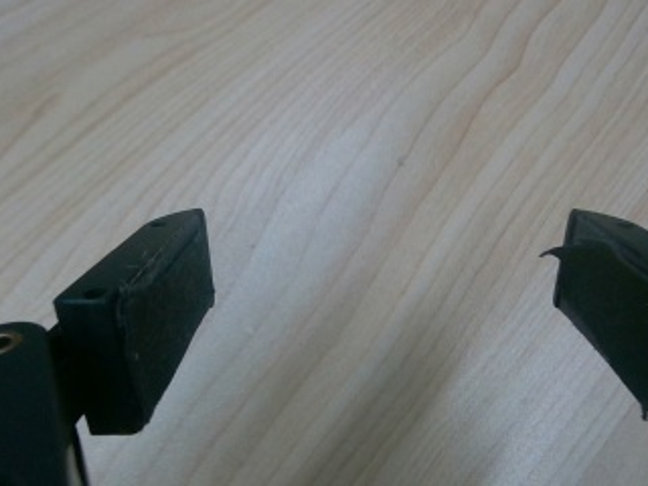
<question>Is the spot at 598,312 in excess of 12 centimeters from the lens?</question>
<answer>No</answer>
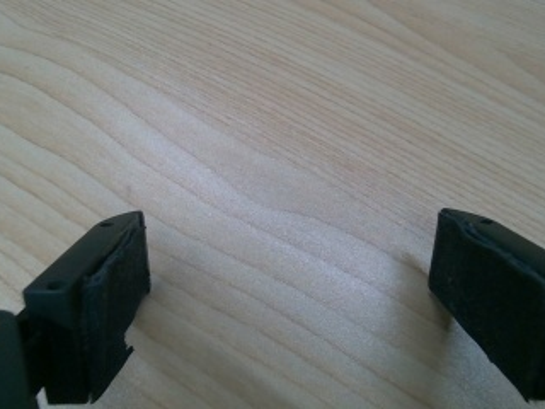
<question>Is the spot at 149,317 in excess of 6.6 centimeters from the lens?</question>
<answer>Yes</answer>
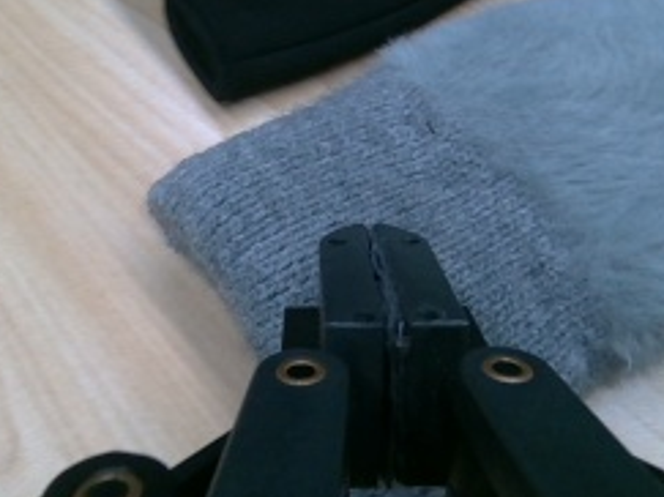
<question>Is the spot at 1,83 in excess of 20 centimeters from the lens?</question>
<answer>No</answer>
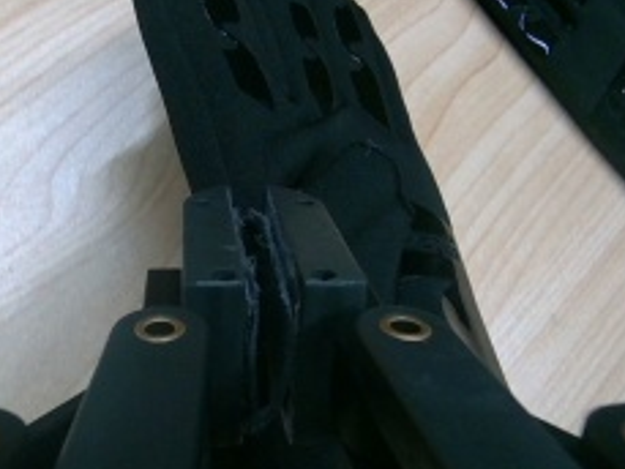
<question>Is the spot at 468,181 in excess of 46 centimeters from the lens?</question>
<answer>No</answer>
